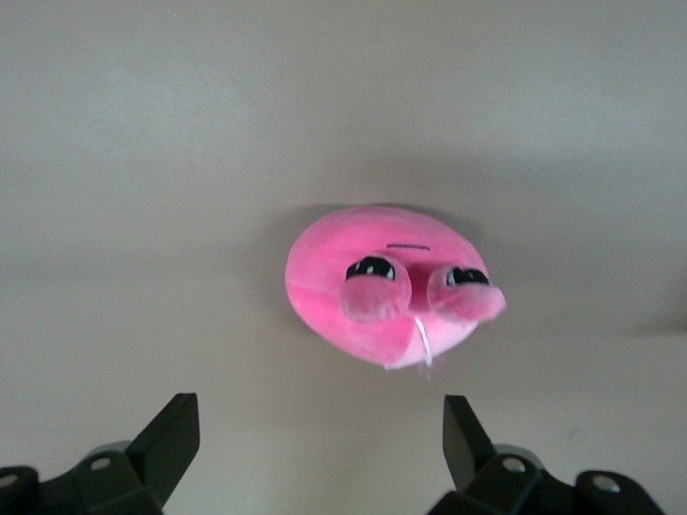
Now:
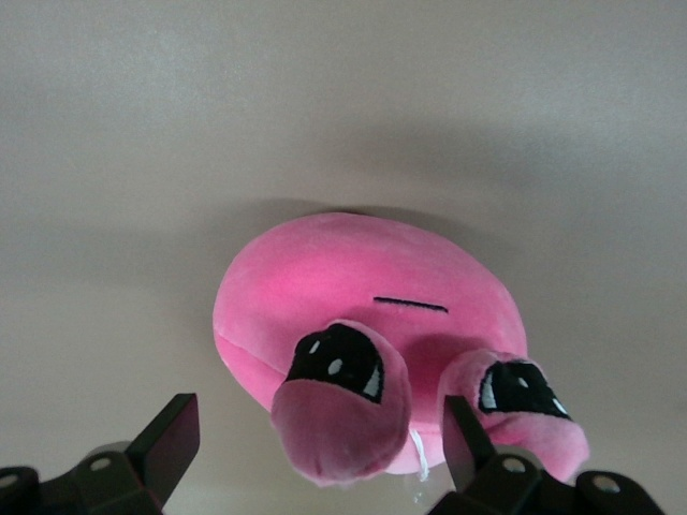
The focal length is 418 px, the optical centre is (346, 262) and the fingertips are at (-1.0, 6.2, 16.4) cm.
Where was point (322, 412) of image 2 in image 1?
[365, 288]
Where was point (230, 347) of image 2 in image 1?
[300, 290]
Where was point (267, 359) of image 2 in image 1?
[327, 289]
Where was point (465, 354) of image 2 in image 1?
[440, 270]
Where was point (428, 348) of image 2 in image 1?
[420, 268]
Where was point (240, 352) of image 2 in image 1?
[308, 291]
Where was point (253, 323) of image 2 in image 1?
[316, 270]
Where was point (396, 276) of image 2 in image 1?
[398, 233]
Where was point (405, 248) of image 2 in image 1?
[402, 218]
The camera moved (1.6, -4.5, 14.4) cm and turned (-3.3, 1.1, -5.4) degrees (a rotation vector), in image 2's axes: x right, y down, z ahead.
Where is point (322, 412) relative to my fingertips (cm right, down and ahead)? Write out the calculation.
Same point in image 1: (365, 288)
Lens distortion: small
Without the rotation = (365, 288) rotated by (3.3, -1.1, 5.4) degrees = (356, 265)
Disparity in y = 265 - 412 = -147 px
Pixels from centre = 265 - 262 = 3 px
Depth = (focal length * move down - pixels from centre * move ahead) / disparity = (418 * (-4.5) - 3 * 14.4) / (-147) = (-1881 - 43.2) / (-147) = -1924.2 / (-147) = 13.1 cm
Right of the camera = (x - centre x) * depth / focal length = (322 - 346) * 13.1 / 418 = -0.8 cm
Down from the camera = (y - centre y) * depth / focal length = (412 - 262) * 13.1 / 418 = 4.7 cm
From the fingertips = (right, down, depth) - fingertips = (-0.8, 4.7, 13.1) - (-1.0, 6.2, 16.4) = (0.2, -1.5, -3.3) cm
Between the fingers? maybe
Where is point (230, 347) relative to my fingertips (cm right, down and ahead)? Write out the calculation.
Same point in image 1: (300, 290)
Lens distortion: small
Without the rotation = (300, 290) rotated by (3.3, -1.1, 5.4) degrees = (291, 261)
Disparity in y = 261 - 347 = -86 px
Pixels from centre = 261 - 262 = -1 px
Depth = (focal length * move down - pixels from centre * move ahead) / disparity = (418 * (-4.5) - (-1) * 14.4) / (-86) = (-1881 - (-14.4)) / (-86) = -1866.6 / (-86) = 21.7 cm
Right of the camera = (x - centre x) * depth / focal length = (230 - 346) * 21.7 / 418 = -6.0 cm
Down from the camera = (y - centre y) * depth / focal length = (347 - 262) * 21.7 / 418 = 4.4 cm
From the fingertips = (right, down, depth) - fingertips = (-6.0, 4.4, 21.7) - (-1.0, 6.2, 16.4) = (-5.0, -1.8, 5.3) cm
Between the fingers? no
